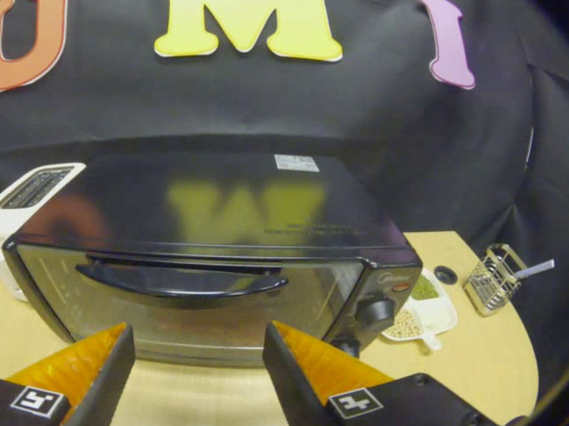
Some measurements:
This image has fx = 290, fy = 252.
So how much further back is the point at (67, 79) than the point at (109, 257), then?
8.3 inches.

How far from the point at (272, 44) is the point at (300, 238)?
17.8 inches.

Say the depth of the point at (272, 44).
17.7 inches.

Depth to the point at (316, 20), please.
17.2 inches.

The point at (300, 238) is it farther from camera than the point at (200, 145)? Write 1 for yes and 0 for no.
0

